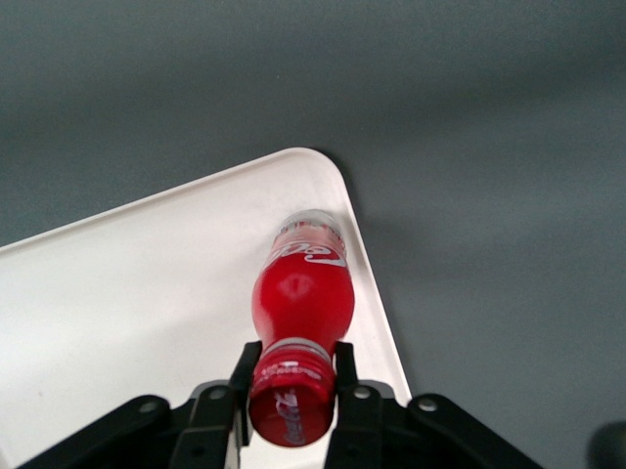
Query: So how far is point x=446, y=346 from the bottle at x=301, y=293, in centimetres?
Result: 18.5 centimetres
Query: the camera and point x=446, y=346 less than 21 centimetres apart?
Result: no
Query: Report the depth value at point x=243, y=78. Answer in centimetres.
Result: 26.4 centimetres
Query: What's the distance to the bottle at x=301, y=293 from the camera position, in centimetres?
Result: 16.0 centimetres
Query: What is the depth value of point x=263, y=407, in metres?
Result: 0.112 metres
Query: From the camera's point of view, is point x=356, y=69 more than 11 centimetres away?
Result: yes
